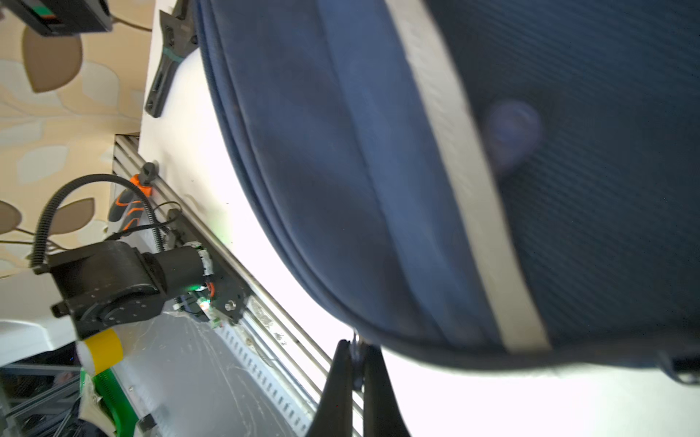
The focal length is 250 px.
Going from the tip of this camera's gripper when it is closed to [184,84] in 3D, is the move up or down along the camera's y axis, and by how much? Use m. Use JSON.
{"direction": "up", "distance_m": 0.223}

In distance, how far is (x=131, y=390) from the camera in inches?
23.24

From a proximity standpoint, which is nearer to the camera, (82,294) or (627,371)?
(627,371)

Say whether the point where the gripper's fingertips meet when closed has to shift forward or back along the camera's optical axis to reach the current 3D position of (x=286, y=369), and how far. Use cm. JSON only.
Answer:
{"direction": "forward", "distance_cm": 23.0}

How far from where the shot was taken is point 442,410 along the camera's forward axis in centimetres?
23.3

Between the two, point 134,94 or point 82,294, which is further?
point 134,94

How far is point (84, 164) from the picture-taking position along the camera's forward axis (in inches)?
17.81

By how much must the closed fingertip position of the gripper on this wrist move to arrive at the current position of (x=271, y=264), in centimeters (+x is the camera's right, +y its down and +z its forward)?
(-10.8, 1.2, 22.1)

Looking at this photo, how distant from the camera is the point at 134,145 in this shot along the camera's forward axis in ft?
1.527

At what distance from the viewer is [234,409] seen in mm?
392

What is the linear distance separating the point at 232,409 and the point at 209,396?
6.2 centimetres

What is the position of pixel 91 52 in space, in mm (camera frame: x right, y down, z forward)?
(-419, -238, 387)

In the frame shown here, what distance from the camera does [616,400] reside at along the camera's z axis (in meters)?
0.172

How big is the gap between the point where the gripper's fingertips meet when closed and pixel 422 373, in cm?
18.5

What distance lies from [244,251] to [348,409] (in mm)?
315

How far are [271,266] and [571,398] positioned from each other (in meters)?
0.309

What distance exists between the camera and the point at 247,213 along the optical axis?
32.4cm

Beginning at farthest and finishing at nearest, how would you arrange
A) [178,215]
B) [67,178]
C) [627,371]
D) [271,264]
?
1. [67,178]
2. [178,215]
3. [271,264]
4. [627,371]

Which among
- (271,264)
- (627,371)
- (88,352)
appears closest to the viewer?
(627,371)

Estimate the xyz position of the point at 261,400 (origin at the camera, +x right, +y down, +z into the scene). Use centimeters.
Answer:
(-13.8, 25.6, 35.6)

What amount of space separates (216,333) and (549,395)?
42.4 centimetres

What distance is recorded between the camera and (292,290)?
0.304 metres

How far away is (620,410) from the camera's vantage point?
0.171 meters

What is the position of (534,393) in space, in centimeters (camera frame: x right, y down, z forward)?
(14.2, 13.5, 19.5)

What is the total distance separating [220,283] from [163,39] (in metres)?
0.329

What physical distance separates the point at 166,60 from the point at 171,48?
2.2 centimetres

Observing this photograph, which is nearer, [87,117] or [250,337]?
[250,337]
